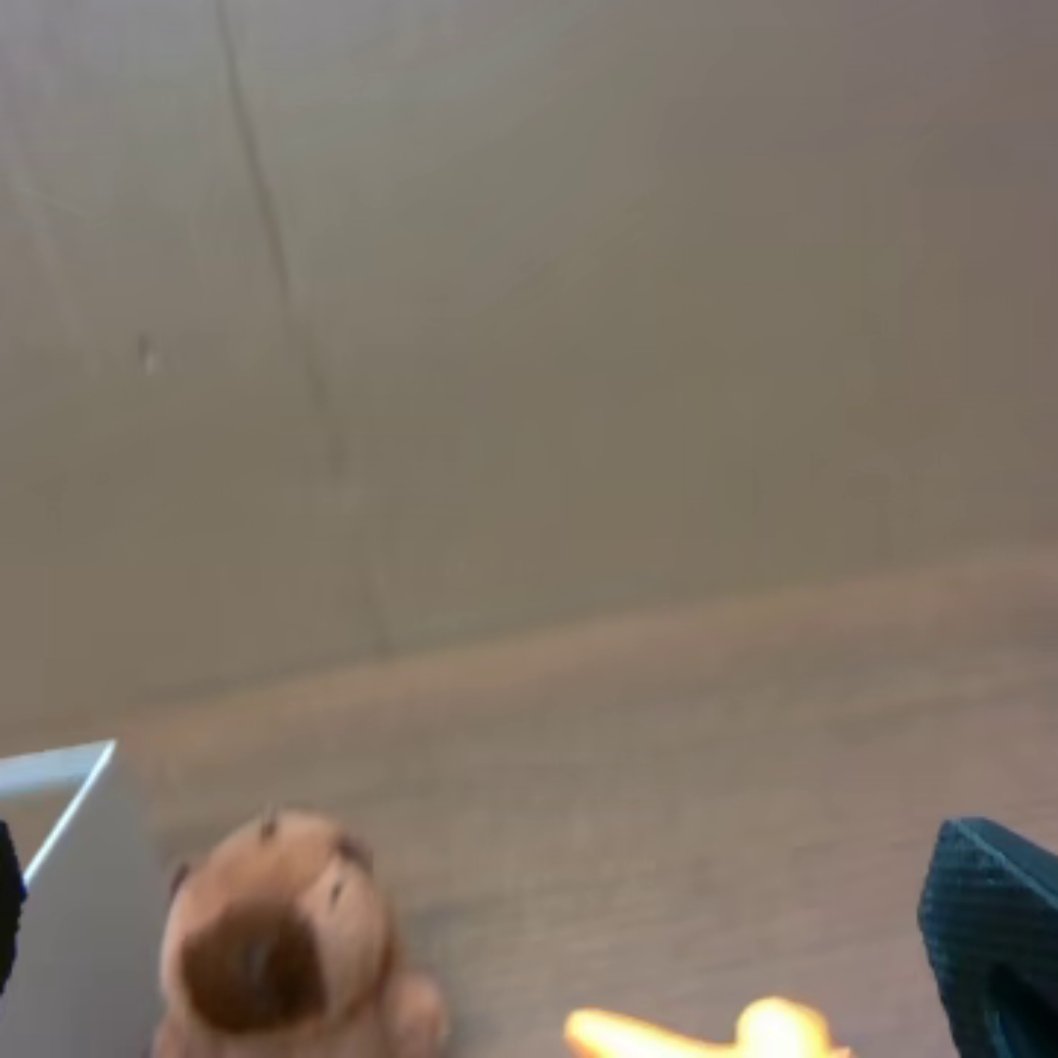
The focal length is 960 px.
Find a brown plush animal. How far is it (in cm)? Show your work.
Location: (286, 983)
Opposite edges: (166, 934), (395, 934)
Span in pixels = 395 - 166 = 229 px
True span ≈ 6.9 cm
Depth = focal length × true span / span in pixels = 960 × 6.9 / 229 = 28.9 cm
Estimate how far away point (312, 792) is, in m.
0.519
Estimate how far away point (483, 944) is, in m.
0.384
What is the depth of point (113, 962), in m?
0.356
